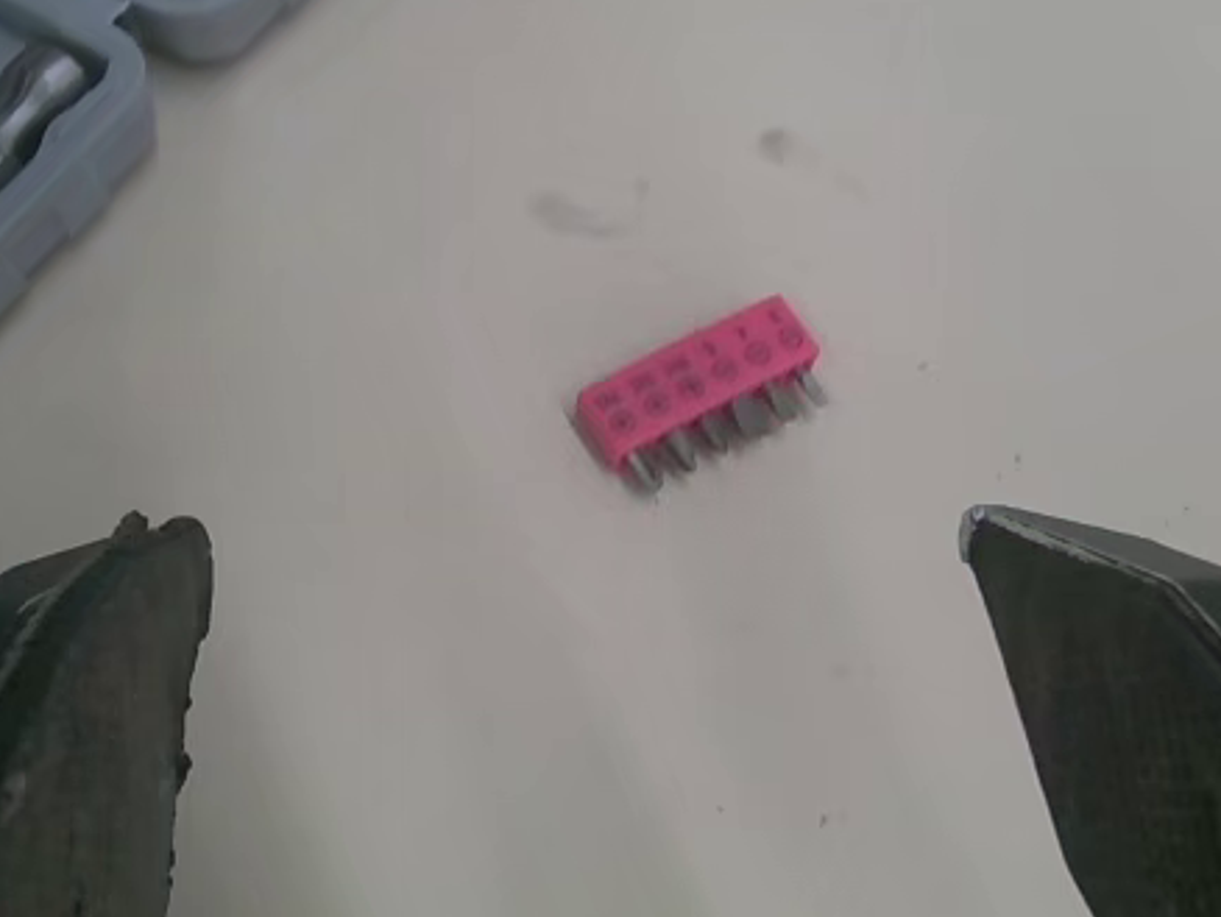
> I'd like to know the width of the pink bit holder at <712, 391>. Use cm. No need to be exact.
about 2 cm
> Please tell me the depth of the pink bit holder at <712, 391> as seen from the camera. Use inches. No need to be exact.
about 8 in
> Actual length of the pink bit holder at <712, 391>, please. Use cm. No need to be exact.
about 5 cm
